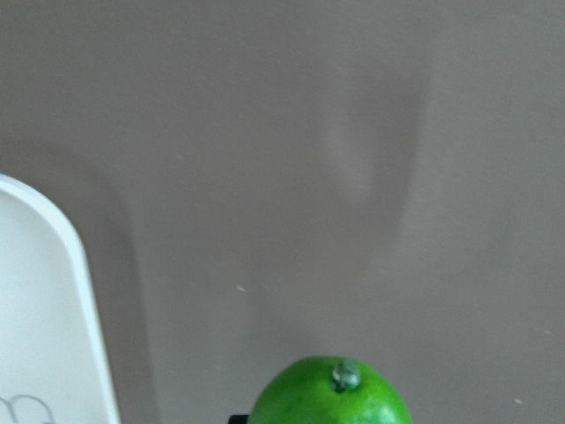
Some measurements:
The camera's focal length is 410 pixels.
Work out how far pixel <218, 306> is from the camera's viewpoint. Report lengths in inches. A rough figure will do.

7

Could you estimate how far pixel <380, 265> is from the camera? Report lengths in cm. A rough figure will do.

17

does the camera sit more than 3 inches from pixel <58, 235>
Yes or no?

yes

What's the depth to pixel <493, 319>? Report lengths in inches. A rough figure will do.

7

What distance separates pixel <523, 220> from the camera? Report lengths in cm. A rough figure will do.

16

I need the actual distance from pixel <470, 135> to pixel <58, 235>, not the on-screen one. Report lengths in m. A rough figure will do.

0.17

